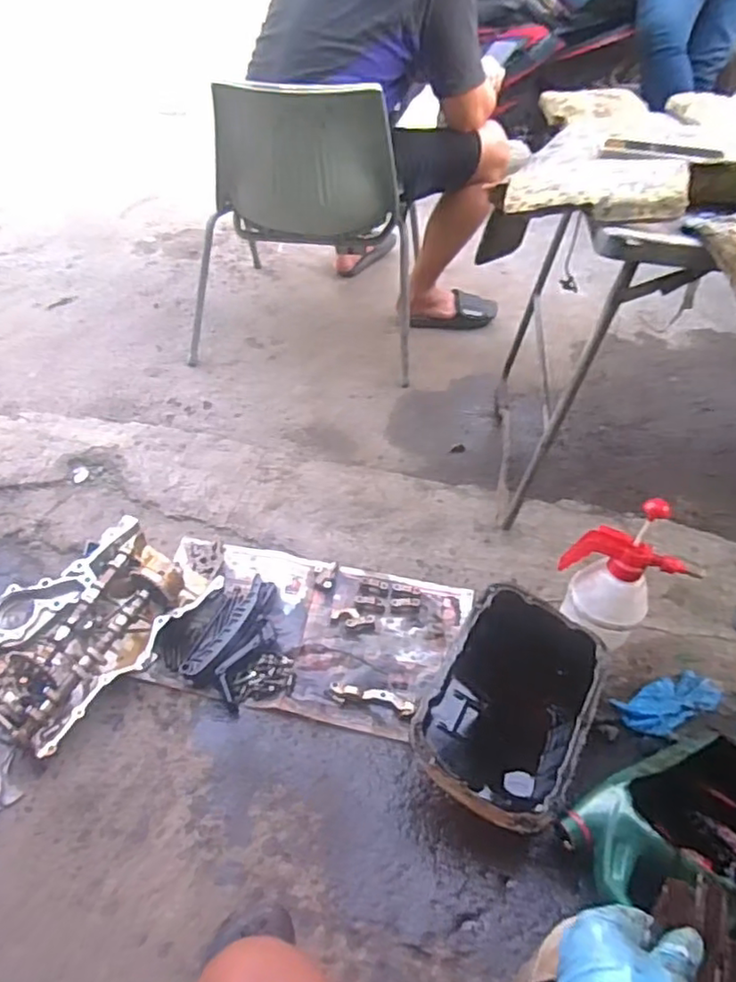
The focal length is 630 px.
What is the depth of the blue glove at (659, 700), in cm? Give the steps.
Endpoints: (623, 725), (717, 684)
Physical span: about 16.5 cm
Apparent span = sqrt((717 - 623)^2 + (725 - 684)^2) = 103 px
Distance = focal length * physical span / apparent span = 630 * 16.5 / 103 = 100.9 cm
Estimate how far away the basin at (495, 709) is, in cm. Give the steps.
Endpoints: (565, 616), (462, 806)
Physical span: about 31.9 cm
Apparent span = sqrt((565 - 462)^2 + (806 - 616)^2) = 216 px
Distance = focal length * physical span / apparent span = 630 * 31.9 / 216 = 93.0 cm
